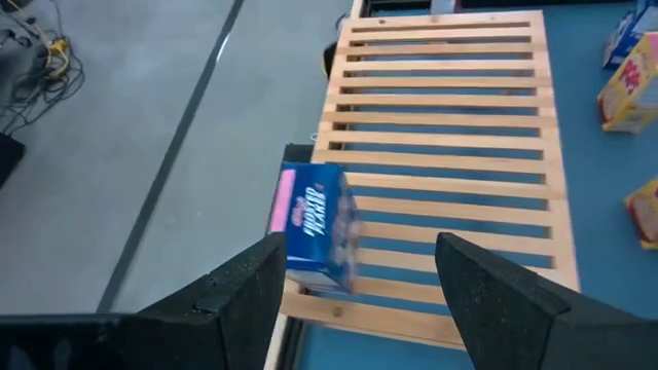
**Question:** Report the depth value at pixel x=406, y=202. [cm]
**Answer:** 33.5 centimeters

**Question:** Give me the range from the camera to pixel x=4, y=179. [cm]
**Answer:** 186.3 centimeters

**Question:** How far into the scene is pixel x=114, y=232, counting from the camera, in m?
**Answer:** 1.579 meters

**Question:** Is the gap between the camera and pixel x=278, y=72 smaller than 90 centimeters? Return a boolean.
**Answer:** false

